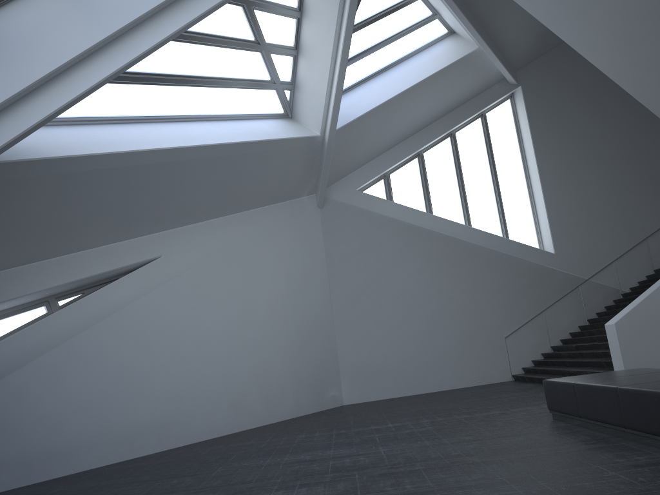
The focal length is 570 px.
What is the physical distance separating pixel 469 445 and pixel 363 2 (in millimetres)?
11374

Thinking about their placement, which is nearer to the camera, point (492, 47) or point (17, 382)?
point (17, 382)

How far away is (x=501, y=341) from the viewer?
56.3 feet

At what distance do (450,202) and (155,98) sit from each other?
1049 cm

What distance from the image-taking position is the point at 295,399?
13.8 meters

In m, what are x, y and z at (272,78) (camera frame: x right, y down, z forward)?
(-1.37, -4.03, 13.62)

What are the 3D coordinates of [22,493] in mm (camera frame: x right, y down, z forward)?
(-4077, 3257, 7571)

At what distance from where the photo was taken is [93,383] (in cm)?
942

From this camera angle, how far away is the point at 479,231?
1780cm

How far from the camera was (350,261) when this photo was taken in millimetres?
16500

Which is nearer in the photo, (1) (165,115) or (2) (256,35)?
(1) (165,115)

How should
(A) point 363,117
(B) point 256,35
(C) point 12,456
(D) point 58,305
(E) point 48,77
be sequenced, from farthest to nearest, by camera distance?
(A) point 363,117
(B) point 256,35
(D) point 58,305
(C) point 12,456
(E) point 48,77

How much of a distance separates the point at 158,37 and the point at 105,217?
338cm

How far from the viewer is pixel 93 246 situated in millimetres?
10249

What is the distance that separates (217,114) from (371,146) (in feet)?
18.3

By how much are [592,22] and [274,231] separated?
27.3 feet

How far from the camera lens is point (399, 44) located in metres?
16.4

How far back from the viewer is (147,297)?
35.1 ft

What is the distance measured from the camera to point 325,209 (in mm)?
16650

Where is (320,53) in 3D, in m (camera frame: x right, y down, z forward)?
(-0.23, -4.55, 13.44)

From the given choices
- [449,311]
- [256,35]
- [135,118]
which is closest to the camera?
[135,118]

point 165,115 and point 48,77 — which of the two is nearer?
point 48,77

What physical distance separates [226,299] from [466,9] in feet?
32.6
